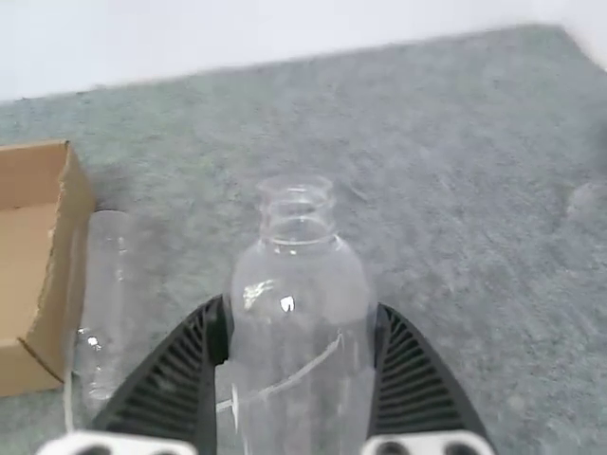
Does pixel 216,100 fall at a range of less than 20 cm from the camera?

No

Now determine: pixel 20,380 or pixel 114,302, which is farther from the camera?

pixel 114,302

What's the z-distance of pixel 531,139 from the camera in cm? Number only.

35.3

How much more distant than pixel 194,283 is pixel 553,89 in cm? Number only.

12.6

Tell me the distance from the viewpoint to pixel 423,402. Give it in cm. Number only.

8.9

Pixel 114,302 to pixel 553,89, how far in cm? Number only.

41.0

